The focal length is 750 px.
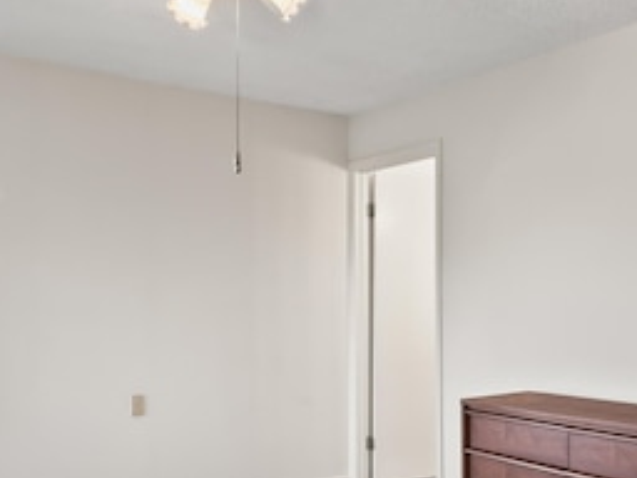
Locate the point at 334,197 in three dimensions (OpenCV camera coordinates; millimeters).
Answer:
(118, -248, 4890)

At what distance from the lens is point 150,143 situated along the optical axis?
423cm

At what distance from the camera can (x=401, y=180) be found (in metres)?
5.02

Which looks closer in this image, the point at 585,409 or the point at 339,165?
the point at 585,409

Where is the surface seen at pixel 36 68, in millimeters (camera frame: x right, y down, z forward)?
(-1382, -824, 3932)

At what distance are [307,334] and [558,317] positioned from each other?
1724 mm

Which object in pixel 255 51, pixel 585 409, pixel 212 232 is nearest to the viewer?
pixel 585 409

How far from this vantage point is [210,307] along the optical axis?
4.36 m

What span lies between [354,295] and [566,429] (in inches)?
84.0

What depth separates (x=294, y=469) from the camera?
4.57 m

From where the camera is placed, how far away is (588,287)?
3.38m

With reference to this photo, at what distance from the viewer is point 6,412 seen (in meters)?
3.71

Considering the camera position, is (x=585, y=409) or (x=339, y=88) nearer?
(x=585, y=409)

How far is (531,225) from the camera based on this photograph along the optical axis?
12.1ft

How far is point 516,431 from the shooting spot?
3.06 metres

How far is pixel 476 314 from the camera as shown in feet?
13.0

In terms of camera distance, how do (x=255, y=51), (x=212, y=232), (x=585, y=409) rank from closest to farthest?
(x=585, y=409)
(x=255, y=51)
(x=212, y=232)

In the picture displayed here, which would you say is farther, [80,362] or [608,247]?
[80,362]

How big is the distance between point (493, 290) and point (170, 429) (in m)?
1.93

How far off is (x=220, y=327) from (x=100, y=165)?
1099 millimetres

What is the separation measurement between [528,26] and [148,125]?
2.07m

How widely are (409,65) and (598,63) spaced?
0.95 m

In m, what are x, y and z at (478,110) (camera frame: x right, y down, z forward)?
(0.86, -0.67, 4.02)
